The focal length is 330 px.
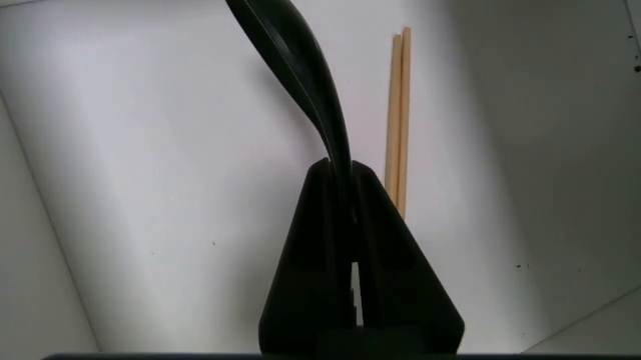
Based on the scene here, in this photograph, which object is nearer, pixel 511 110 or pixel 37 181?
pixel 37 181

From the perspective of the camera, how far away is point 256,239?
0.610 feet

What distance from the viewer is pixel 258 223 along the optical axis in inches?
7.35

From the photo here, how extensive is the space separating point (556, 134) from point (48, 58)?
309mm

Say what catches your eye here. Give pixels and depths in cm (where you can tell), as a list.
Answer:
- open drawer (150, 159): 17.6 cm
- black spoon (291, 61)

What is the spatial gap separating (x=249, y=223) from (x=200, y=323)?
6.0 cm

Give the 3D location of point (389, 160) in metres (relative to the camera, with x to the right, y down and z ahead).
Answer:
(0.044, -0.012, 0.200)

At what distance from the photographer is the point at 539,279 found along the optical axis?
21.8 cm

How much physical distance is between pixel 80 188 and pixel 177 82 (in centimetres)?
7.5

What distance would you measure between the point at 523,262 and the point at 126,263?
243 mm

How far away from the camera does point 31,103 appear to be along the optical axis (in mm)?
163

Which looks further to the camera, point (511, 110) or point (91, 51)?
point (511, 110)

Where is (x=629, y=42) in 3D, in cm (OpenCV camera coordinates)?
(22.7, -10.0, 23.3)

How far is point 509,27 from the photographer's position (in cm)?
21.7

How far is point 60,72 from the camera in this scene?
0.167m

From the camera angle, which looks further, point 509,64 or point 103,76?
point 509,64

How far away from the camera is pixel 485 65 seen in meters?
0.214

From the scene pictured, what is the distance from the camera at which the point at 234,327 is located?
0.181 metres
